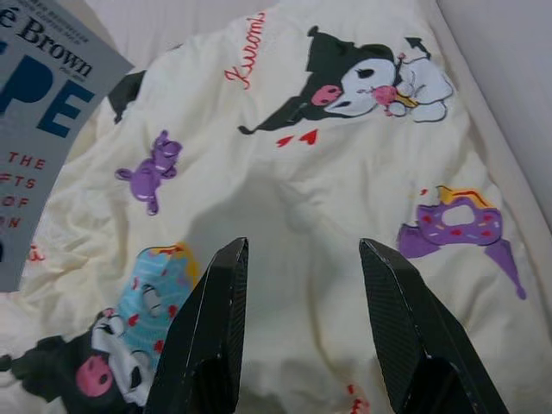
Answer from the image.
> I'd like to know how much farther pixel (163, 178) is than pixel (447, 189) from where the camera is. Answer in a sentence.
The gap is 11.8 cm.
> Range to pixel (459, 160)? Tell me briefly.
36.6 cm or so.
> Is the separation between pixel (213, 132) and the camera under 23 cm?
no
> Which one is less deep in the scene, pixel (413, 28) or pixel (279, 307)? Tell me briefly.
pixel (279, 307)
> the depth at pixel (404, 50)? Answer in a sentence.
It's roughly 44.6 cm from the lens.
> How far is it from pixel (404, 50) over to pixel (279, 307)? Tell me briefly.
About 35.3 cm apart.
